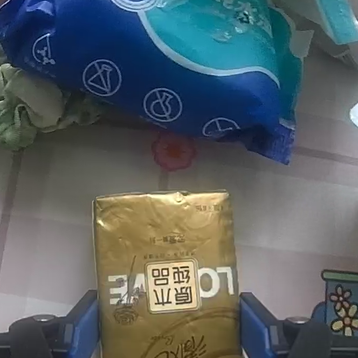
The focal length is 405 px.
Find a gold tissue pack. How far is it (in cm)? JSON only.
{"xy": [168, 287], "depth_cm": 14.3}
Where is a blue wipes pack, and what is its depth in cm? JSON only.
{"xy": [166, 44], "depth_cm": 14.9}
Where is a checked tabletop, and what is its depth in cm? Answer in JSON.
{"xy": [317, 228], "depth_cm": 19.7}
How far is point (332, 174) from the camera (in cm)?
20.3
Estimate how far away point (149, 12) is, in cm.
14.8
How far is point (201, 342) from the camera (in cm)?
13.9
